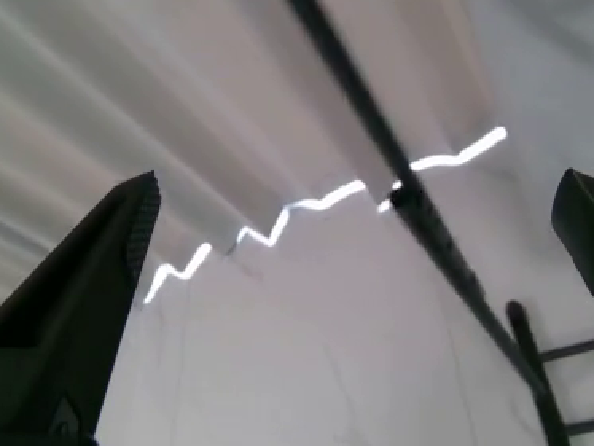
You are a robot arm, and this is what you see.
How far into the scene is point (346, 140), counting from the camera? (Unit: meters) The depth at point (346, 140) is 1.4 metres.
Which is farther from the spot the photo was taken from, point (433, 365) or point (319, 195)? As for point (433, 365) and point (319, 195), the farther away is point (319, 195).
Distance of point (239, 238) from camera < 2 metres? Yes.
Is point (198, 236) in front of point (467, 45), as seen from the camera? No.
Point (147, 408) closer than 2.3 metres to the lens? Yes.
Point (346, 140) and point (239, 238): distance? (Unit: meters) distance from point (346, 140) to point (239, 238) is roughly 0.5 metres
